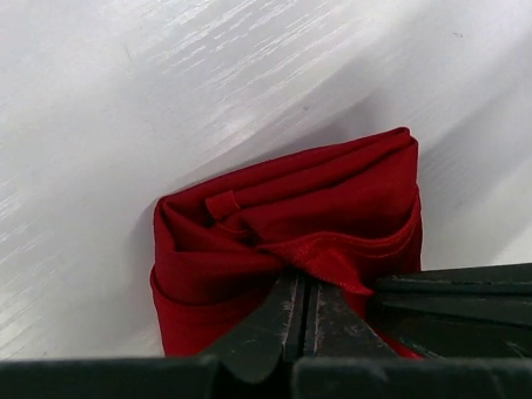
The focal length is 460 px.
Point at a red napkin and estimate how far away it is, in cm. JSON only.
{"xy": [332, 210], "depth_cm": 12.6}
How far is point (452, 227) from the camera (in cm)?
19.5
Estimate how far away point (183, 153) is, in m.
0.125
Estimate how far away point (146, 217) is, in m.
0.127
